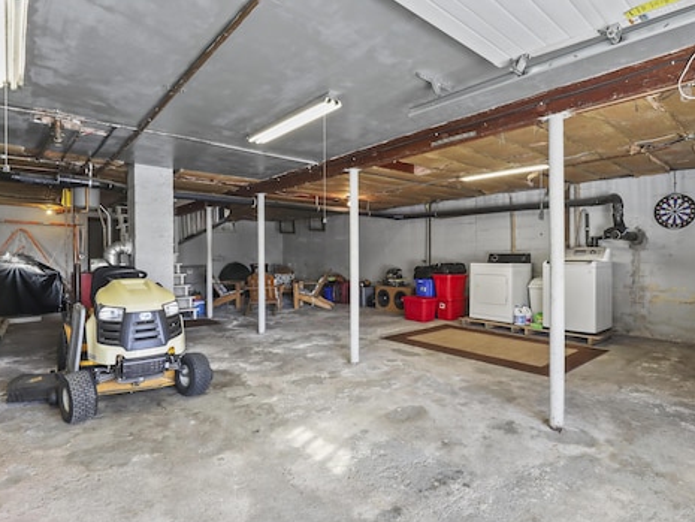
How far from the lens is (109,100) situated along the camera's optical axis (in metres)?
3.41

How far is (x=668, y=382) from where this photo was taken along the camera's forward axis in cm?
363

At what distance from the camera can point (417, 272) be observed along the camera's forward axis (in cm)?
811

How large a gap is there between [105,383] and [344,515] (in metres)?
2.56

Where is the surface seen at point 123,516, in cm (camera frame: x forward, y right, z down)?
(213, -111, 129)

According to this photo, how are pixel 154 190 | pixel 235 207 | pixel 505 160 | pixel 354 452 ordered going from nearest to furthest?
pixel 354 452 → pixel 505 160 → pixel 154 190 → pixel 235 207

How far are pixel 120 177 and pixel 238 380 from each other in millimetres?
4547

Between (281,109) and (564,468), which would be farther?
(281,109)

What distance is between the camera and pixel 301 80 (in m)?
2.86

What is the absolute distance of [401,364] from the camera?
15.1 ft

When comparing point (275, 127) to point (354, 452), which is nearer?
point (354, 452)

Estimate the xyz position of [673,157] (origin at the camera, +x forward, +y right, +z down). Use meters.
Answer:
(4.36, 3.99, -1.26)

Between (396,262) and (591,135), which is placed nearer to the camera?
(591,135)

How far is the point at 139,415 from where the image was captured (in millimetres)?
3431

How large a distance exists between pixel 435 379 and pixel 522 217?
4.46 metres

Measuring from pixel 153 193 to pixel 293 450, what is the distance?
4348 millimetres

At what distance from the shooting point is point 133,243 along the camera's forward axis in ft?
18.1

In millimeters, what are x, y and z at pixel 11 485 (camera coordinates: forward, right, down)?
(2475, -1894, 1278)

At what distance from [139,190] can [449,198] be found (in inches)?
217

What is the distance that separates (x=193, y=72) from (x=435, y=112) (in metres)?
1.88

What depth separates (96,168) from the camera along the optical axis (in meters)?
6.03

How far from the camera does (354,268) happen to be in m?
4.86

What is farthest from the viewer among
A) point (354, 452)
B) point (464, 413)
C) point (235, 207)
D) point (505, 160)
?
point (235, 207)
